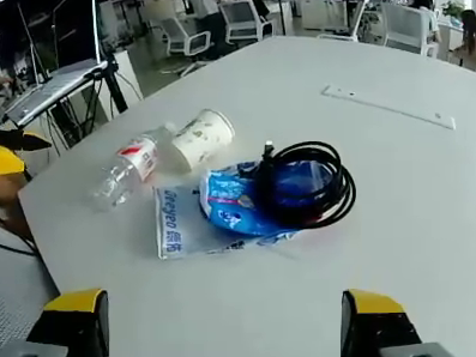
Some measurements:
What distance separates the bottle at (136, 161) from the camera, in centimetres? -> 33.7 centimetres.
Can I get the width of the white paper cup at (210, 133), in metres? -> 0.056 metres.
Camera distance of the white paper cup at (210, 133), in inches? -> 13.4 inches.
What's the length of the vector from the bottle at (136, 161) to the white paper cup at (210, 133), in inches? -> 4.3 inches.
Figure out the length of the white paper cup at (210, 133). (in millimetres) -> 83 millimetres.
